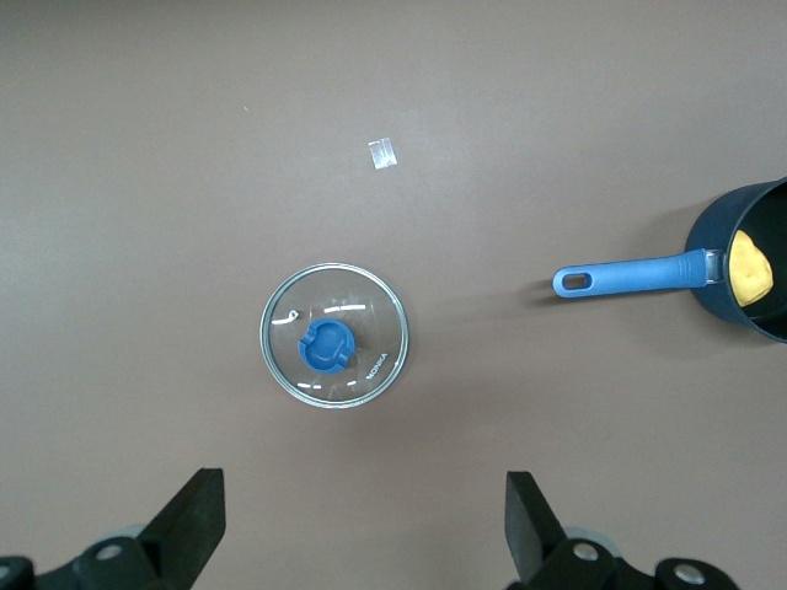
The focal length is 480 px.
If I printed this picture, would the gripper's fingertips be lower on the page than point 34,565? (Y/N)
N.
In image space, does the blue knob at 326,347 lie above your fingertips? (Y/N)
Y.
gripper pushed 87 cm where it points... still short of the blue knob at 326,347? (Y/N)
N.
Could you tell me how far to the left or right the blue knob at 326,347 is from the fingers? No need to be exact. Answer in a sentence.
The left/right displacement of the blue knob at 326,347 relative to the tool tip is 7 cm to the left.
